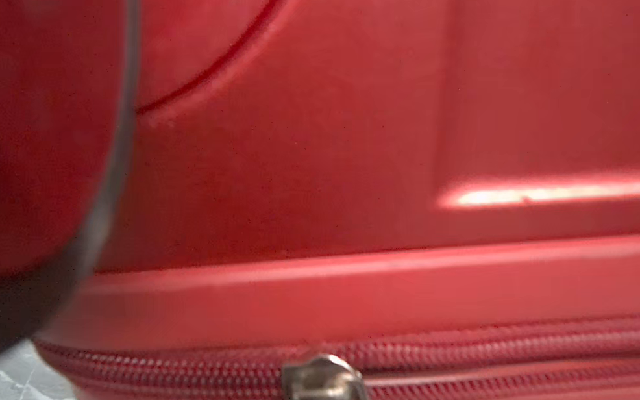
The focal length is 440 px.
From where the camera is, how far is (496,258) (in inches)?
3.21

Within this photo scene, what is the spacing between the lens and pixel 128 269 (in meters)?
0.081

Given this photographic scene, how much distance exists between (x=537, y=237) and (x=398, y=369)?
0.120ft

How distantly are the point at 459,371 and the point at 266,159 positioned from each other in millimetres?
58

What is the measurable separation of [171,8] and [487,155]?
5.4cm

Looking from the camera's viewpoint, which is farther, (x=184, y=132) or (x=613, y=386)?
(x=613, y=386)

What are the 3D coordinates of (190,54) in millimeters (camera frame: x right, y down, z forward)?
(-20, -20, 67)

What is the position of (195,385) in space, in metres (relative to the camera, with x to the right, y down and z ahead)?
(-0.026, 0.036, 0.086)

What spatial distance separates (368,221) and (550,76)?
36 mm

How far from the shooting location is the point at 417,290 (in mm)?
83

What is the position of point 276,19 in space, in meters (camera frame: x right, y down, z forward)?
(-0.006, -0.024, 0.066)

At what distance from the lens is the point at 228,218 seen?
0.077 meters

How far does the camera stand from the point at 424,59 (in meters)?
0.069

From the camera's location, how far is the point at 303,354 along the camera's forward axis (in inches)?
3.39

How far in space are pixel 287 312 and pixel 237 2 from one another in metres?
0.051

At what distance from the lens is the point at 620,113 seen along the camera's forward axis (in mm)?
74

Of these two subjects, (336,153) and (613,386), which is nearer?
(336,153)

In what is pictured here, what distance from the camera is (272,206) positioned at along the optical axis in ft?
0.252

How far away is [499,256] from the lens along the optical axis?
0.268ft
